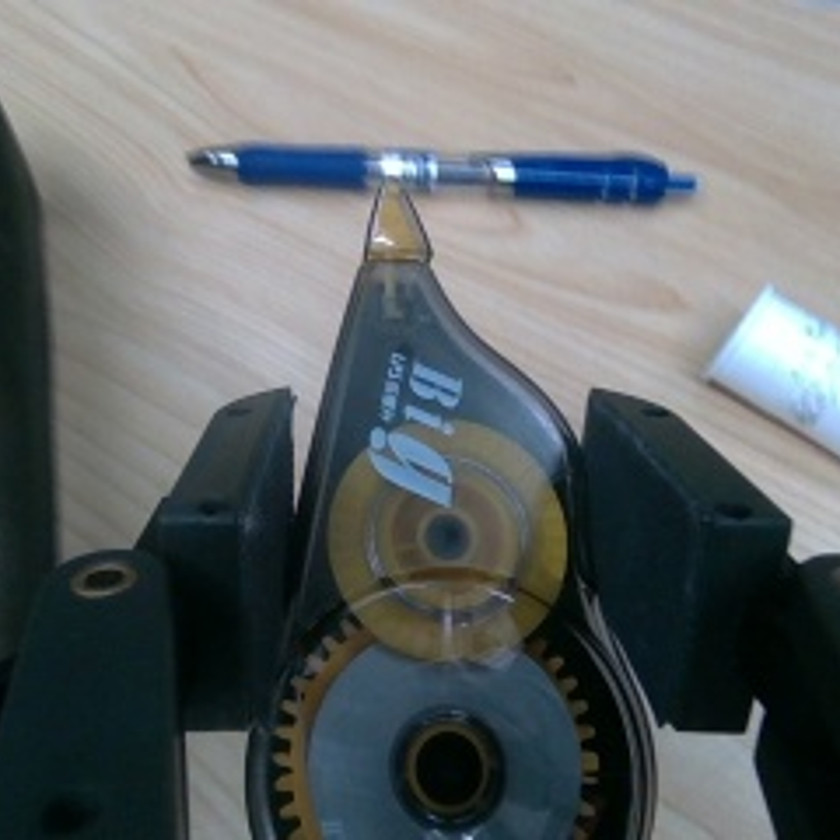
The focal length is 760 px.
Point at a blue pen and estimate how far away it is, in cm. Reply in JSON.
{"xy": [614, 180], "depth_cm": 21.4}
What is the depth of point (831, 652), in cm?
6.1
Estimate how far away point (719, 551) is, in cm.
7.3
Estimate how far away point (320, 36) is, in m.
0.26
